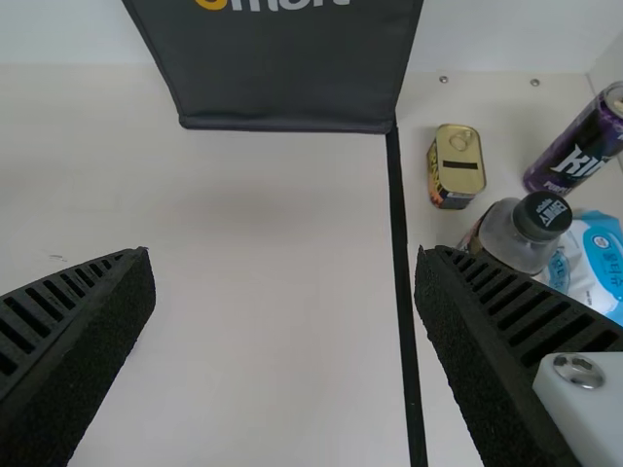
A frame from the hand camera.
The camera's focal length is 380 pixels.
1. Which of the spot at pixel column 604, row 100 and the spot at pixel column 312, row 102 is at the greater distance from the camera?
The spot at pixel column 312, row 102
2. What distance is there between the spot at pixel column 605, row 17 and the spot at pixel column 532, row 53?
8.8 centimetres
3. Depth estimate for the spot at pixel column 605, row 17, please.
51.7 centimetres
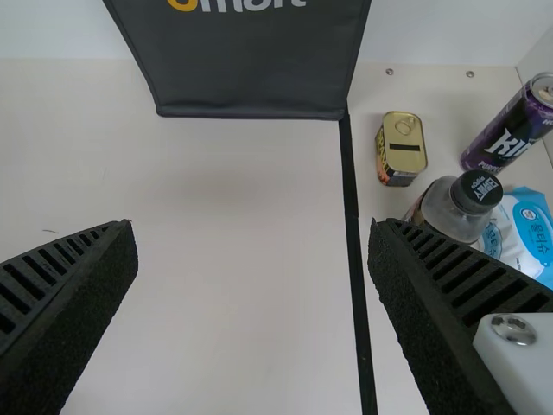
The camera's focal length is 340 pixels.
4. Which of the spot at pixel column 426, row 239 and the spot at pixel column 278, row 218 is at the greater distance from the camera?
The spot at pixel column 278, row 218
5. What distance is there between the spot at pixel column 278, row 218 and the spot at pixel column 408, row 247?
38.0 centimetres
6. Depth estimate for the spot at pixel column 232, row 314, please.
41.8 centimetres
